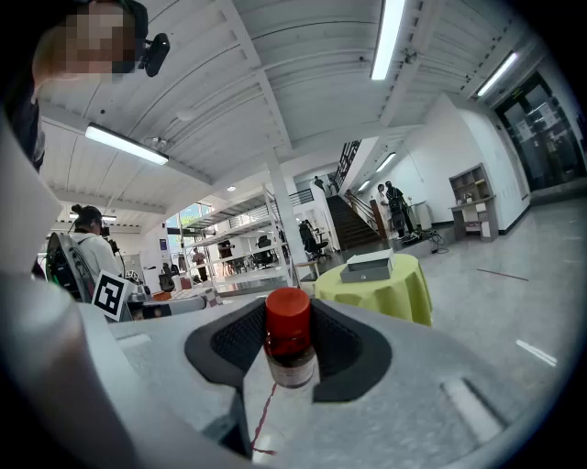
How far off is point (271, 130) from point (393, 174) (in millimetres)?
4144

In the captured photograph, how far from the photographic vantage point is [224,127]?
167.8cm

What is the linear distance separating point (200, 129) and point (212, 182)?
1.45m

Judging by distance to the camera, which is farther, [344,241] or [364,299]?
[344,241]

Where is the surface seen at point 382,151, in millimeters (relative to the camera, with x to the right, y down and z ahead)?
(2795, -2434, 3424)

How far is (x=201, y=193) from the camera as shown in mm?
2931

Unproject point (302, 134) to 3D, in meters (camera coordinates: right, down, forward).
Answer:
(0.212, -1.845, 2.309)

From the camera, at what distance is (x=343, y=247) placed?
405.2cm

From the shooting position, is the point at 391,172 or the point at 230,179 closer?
the point at 230,179

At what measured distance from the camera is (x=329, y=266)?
2872mm

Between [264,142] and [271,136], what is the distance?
0.604 feet

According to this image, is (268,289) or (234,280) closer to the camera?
(234,280)

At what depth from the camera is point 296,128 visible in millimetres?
2131

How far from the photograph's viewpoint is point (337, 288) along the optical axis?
0.63 metres

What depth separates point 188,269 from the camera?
2.31 m

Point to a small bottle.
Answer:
(291, 345)

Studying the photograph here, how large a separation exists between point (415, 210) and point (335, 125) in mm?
3189

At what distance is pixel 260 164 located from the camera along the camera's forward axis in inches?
102.91
